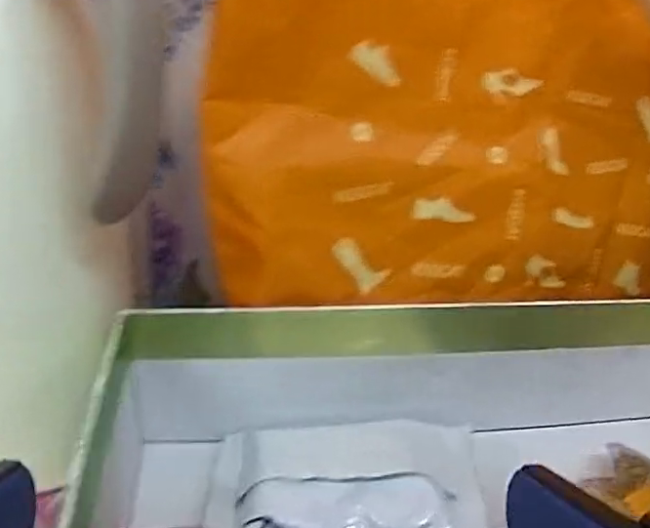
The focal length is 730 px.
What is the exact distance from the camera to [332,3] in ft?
0.87

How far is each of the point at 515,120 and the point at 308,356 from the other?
0.14m

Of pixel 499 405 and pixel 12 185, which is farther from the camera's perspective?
pixel 499 405

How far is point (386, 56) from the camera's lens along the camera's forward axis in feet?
0.93

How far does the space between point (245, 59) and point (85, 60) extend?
0.07 m

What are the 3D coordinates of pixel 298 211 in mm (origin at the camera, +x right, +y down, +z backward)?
(-11, -21, -290)

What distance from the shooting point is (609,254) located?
34.4 cm

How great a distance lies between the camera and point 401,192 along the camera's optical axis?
0.993 ft

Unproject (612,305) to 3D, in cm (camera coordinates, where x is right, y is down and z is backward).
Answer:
(12.7, 1.8, -30.3)

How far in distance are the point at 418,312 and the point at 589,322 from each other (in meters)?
0.08

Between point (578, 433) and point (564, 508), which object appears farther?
point (578, 433)

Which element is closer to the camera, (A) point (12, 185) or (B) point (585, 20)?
(A) point (12, 185)

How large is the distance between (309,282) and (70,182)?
0.10 meters

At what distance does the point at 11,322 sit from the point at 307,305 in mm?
121

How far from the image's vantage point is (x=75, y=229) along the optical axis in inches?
10.62

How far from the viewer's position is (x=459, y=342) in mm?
303

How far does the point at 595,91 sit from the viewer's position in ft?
1.03

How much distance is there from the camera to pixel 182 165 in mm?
361

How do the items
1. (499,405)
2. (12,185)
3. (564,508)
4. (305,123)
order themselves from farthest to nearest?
(499,405), (305,123), (12,185), (564,508)

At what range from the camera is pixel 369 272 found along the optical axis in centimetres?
30.6

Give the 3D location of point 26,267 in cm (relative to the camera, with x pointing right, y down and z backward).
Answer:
(-11.3, 0.1, -26.0)

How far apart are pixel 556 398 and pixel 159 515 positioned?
0.604ft

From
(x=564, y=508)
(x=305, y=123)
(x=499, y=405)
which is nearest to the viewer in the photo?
(x=564, y=508)
